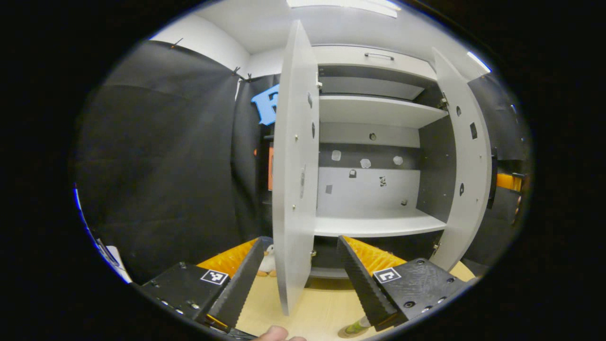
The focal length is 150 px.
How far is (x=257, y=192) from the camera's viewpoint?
101.1 centimetres

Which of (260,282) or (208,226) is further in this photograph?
(208,226)

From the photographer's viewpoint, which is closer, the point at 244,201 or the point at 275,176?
the point at 275,176

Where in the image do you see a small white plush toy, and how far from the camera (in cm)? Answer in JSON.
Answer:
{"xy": [268, 263], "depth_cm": 53.9}

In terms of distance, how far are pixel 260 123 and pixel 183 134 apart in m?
0.543

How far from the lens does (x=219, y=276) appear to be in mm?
62

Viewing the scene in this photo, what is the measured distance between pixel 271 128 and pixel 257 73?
74.1cm

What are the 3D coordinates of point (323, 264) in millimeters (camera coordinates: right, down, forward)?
(77, 372, 452)

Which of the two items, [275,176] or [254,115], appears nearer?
[275,176]

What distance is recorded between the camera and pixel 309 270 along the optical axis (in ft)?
1.216

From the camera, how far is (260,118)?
3.260ft

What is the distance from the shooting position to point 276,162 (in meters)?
0.149

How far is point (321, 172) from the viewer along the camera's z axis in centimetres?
65.0

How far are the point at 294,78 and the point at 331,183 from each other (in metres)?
0.539

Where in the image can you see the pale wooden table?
(326, 312)

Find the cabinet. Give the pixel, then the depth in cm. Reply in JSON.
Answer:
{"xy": [374, 142], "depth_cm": 59.8}

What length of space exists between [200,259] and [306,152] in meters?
0.981

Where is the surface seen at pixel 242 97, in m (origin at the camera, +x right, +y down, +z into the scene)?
(-0.479, -0.689, 1.011)

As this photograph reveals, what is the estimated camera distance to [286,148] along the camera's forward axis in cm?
15.1

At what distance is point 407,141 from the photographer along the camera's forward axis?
22.17 inches

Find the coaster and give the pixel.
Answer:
(344, 333)
